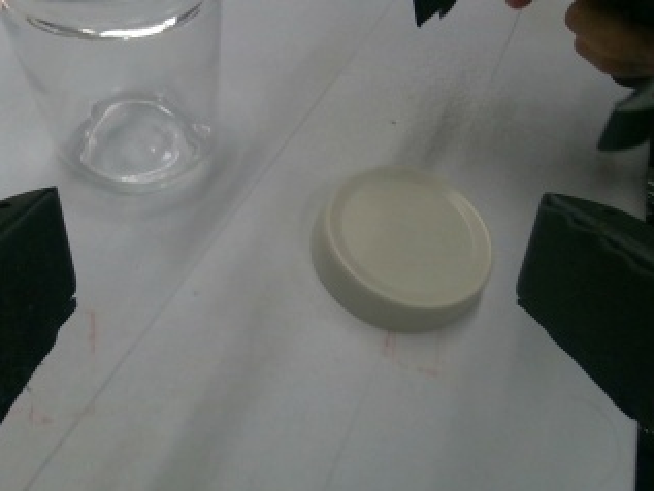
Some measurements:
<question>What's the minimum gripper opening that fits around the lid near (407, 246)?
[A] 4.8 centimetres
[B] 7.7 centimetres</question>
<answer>B</answer>
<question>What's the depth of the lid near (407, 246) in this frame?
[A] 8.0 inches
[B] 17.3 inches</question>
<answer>A</answer>
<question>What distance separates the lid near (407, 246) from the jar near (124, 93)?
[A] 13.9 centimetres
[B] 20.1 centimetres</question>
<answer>A</answer>
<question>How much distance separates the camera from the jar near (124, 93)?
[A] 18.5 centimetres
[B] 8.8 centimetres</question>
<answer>A</answer>
